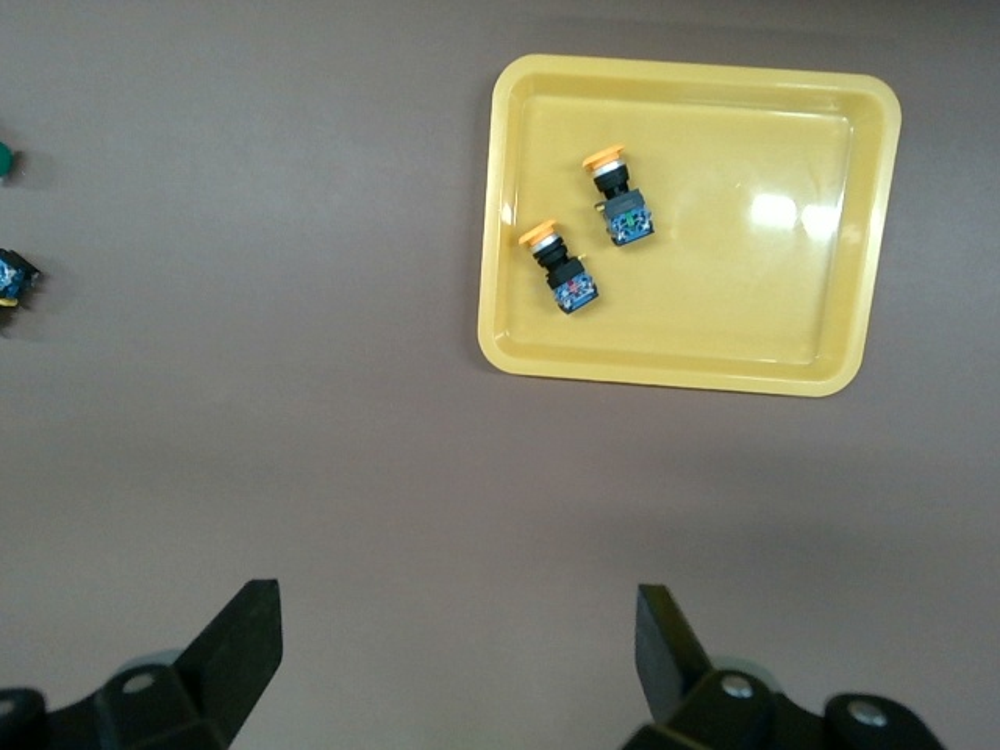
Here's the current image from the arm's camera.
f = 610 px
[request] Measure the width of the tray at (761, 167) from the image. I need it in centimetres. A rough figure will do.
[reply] 34 centimeters
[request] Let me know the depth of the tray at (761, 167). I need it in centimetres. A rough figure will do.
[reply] 53 centimeters
